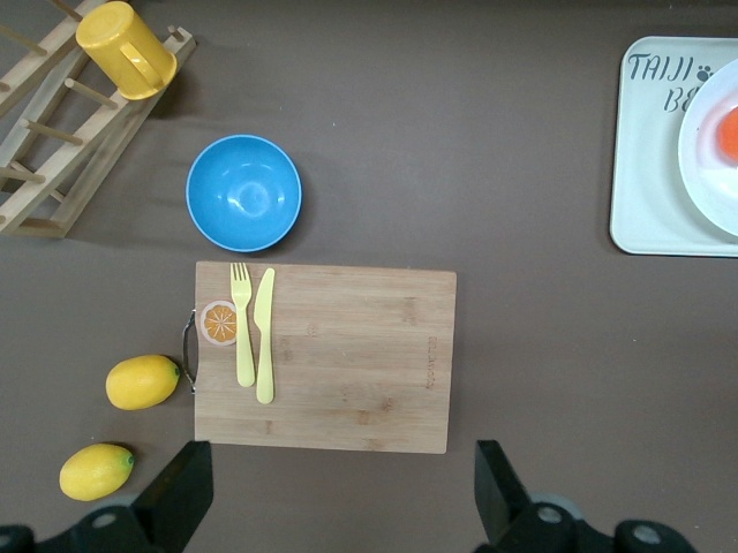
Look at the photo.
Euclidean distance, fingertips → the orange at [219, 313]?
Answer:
approximately 44.0 centimetres
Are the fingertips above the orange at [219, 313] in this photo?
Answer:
no
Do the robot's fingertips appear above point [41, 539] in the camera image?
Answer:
yes
